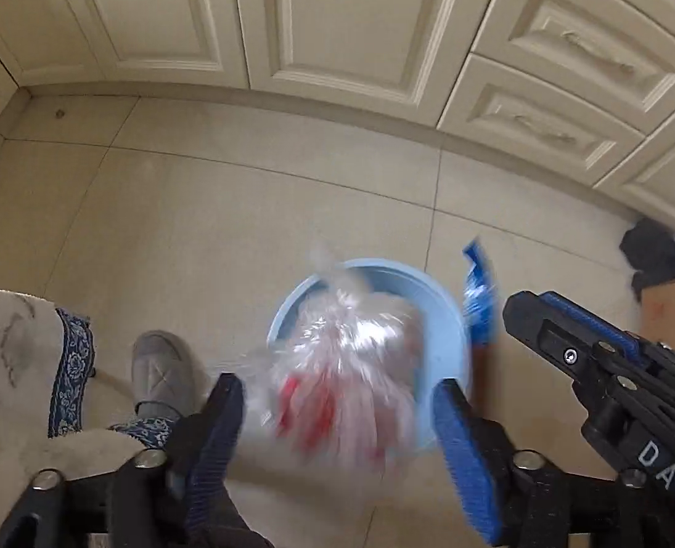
how far away is the point at 619,132 from the camera in this shot
Reply in plain English.

The camera is separated from the point at 619,132 by 0.526 metres.

If I'm looking through this camera, how far away is the point at 333,23? Reply in plain English.

The scene depth at the point at 333,23 is 0.520 metres.

I need to know if the point at 25,167 is closer than 0.4 metres to the camera.

no

